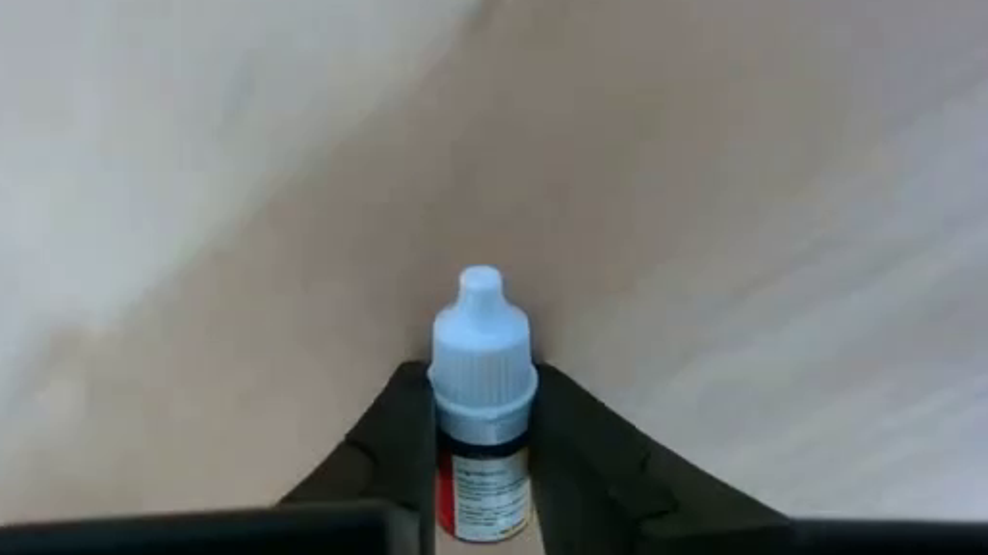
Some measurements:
- How wide should I open the fingers to get around the bottle at (x=482, y=370)? In millimetres, please. Roughly is fine.
- 14 millimeters
- What's the distance from my viewpoint to the bottle at (x=482, y=370)? In millimetres, please. Roughly is fine.
- 89 millimeters
